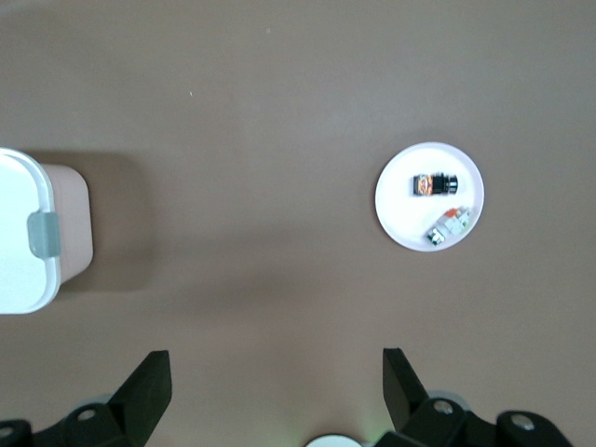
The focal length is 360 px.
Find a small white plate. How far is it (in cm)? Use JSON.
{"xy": [399, 209], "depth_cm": 63.2}
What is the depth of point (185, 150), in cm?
62.9
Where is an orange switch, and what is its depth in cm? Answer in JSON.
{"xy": [435, 182], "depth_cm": 60.0}
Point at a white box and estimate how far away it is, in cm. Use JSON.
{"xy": [20, 214], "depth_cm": 49.2}
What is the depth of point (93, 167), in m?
0.636
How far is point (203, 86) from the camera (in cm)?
61.2
